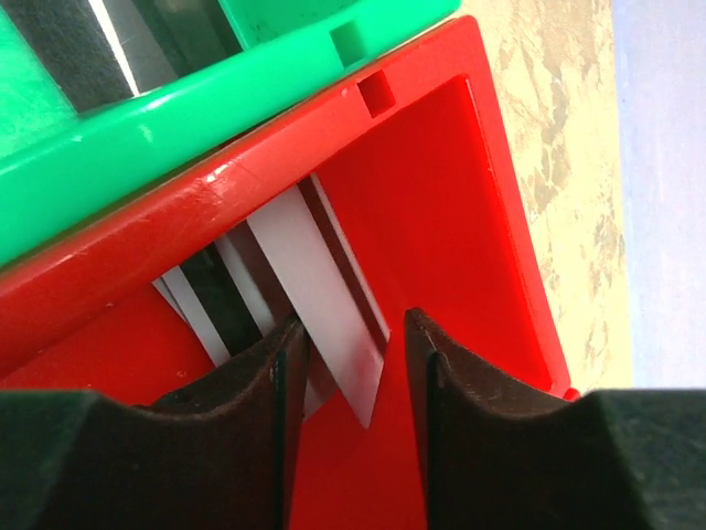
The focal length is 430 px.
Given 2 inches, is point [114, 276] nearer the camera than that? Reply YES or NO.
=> NO
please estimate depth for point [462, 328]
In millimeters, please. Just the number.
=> 143
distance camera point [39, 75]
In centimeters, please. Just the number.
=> 10.7
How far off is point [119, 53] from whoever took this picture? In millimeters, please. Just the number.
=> 116
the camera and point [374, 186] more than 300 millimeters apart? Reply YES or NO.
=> NO
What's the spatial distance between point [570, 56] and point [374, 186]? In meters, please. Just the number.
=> 0.210
